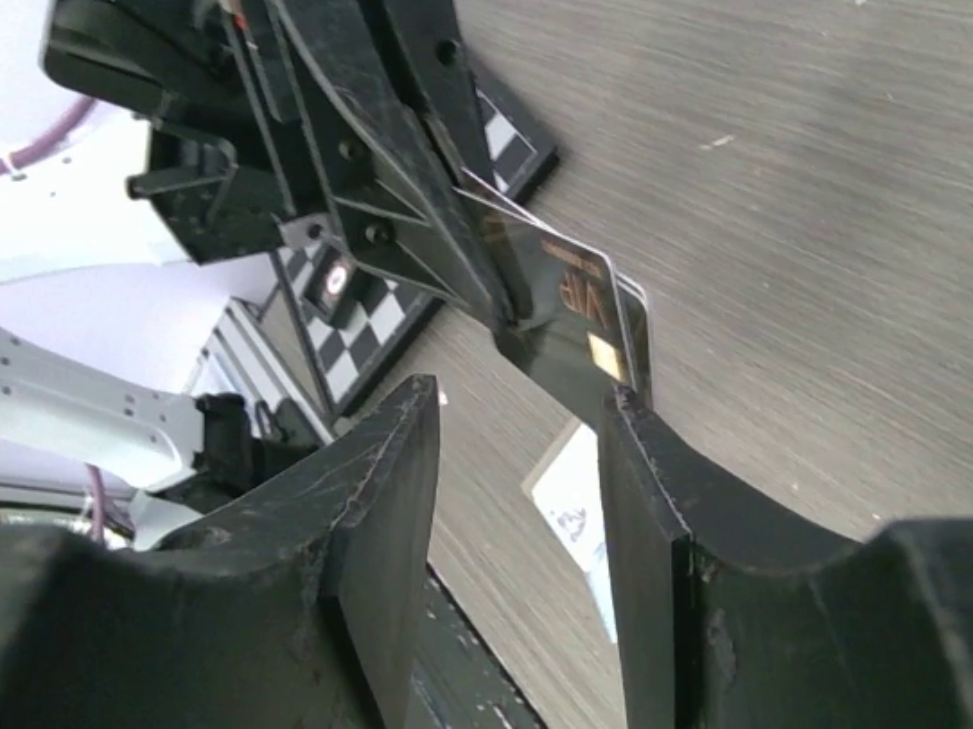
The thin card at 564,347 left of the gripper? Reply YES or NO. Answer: NO
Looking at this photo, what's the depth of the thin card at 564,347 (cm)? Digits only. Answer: 19
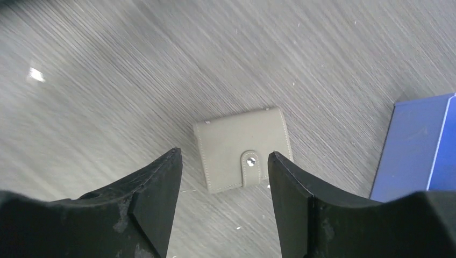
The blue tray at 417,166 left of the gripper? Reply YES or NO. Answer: NO
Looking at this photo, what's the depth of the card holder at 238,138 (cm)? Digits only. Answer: 28
